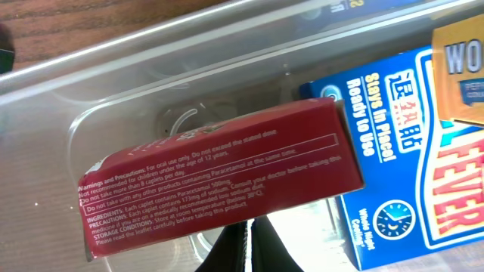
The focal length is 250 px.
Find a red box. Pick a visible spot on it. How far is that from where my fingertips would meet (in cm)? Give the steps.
Where the fingertips would meet: pixel (241, 223), depth ≈ 9.5 cm
Red box: pixel (255, 165), depth ≈ 7.0 cm
Ahead = object depth - fingertip depth = 7.0 - 9.5 = -2.5 cm
Right of the fingertips ≈ 0.4 cm
Down from the fingertips ≈ -2.6 cm
Straight-line distance = √(ahead² + right² + down²) = √((-2.5)² + 0.4² + (-2.6)²) = 3.6 cm
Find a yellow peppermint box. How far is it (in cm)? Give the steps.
Location: (457, 38)
Edges: (457, 23), (457, 121)
Size in pixels = 121 - 23 = 98 px
True size ≈ 3.9 cm
Depth = focal length · true size / size in pixels = 250 · 3.9 / 98 = 9.9 cm
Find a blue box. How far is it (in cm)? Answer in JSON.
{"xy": [414, 215], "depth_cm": 12.0}
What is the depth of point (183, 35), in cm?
13.8
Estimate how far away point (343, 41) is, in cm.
13.7
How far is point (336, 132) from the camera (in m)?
0.068
